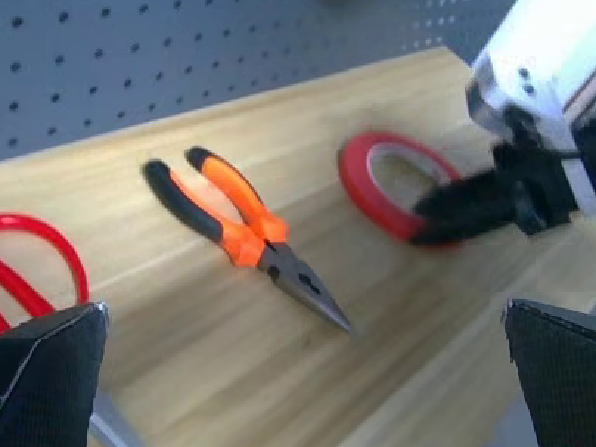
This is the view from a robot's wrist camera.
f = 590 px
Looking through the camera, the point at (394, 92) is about 22.3 inches away.
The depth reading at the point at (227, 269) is 13.7 inches.
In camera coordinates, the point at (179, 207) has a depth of 13.5 inches.
